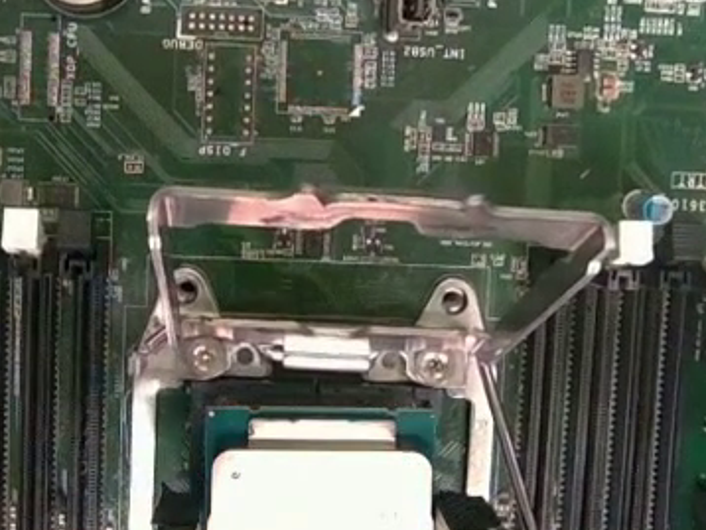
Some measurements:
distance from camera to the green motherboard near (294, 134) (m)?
around 0.160 meters
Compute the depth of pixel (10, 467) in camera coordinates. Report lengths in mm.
around 158 millimeters
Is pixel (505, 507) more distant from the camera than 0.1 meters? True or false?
true
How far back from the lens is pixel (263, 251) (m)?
around 0.162 meters
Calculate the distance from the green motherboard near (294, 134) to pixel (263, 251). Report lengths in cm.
around 2.5 centimeters
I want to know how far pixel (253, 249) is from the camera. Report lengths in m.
around 0.162 meters
